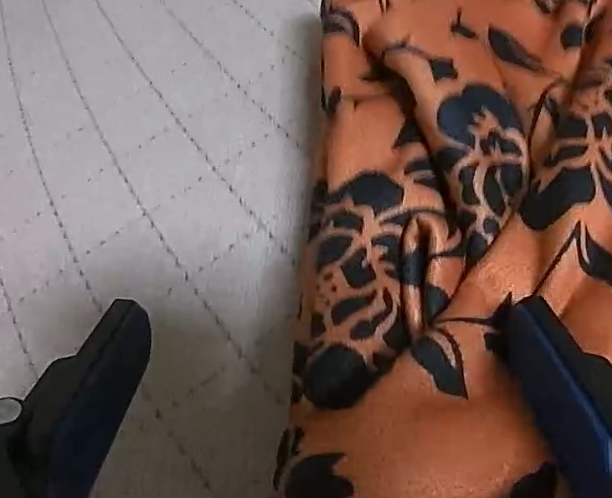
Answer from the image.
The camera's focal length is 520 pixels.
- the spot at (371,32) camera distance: 17.1 cm.
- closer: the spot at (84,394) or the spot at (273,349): The spot at (84,394).
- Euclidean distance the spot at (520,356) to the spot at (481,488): 2.8 cm.
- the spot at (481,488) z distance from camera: 8.7 cm.
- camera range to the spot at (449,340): 10.6 cm.
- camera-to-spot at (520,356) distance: 9.8 cm.
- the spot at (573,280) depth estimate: 10.7 cm.
